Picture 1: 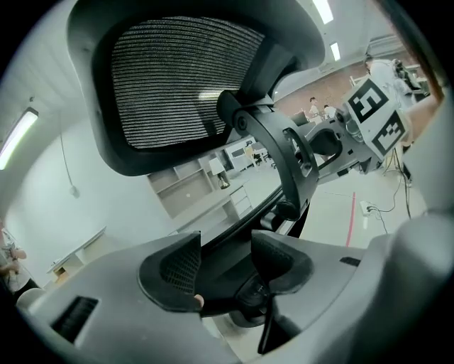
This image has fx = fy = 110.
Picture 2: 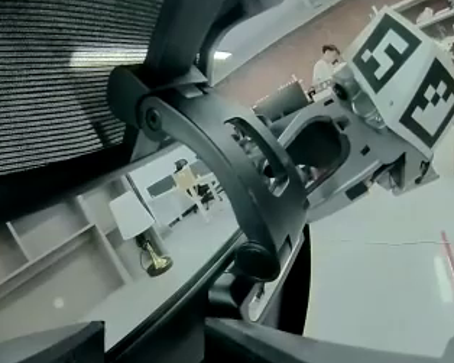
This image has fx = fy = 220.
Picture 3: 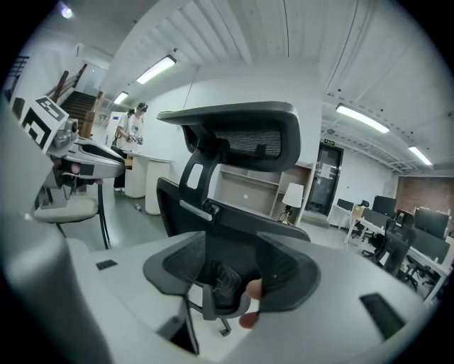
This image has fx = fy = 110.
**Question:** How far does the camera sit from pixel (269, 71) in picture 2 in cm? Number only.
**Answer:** 526

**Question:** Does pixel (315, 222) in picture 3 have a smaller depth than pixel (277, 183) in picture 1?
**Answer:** no

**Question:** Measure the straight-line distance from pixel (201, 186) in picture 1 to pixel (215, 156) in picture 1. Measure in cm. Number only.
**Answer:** 44

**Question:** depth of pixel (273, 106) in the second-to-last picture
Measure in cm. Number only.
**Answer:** 259

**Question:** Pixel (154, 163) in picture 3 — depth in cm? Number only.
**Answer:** 113

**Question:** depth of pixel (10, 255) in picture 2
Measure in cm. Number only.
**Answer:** 53

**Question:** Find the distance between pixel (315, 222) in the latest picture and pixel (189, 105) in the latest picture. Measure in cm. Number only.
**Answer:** 444

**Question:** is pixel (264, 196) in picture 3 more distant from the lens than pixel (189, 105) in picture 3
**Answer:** no

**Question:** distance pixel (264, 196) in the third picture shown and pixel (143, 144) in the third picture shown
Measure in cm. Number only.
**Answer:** 267

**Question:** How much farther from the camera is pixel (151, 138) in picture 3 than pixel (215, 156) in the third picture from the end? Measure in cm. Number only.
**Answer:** 41

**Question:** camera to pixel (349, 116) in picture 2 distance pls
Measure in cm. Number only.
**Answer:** 21

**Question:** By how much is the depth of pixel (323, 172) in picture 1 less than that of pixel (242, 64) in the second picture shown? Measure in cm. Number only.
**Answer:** 528

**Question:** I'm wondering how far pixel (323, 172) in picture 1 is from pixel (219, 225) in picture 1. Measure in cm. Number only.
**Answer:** 139

